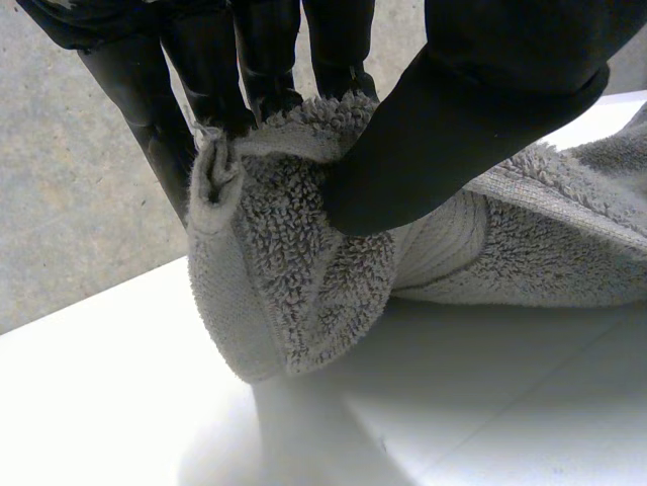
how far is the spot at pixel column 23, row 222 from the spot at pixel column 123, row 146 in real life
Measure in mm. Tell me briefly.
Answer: About 167 mm apart.
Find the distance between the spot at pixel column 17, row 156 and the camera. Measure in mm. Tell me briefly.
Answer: It's about 519 mm away.
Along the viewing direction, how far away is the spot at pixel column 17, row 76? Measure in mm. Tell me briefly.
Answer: Somewhere near 504 mm.
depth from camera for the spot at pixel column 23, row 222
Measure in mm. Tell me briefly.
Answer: Roughly 535 mm from the viewpoint.
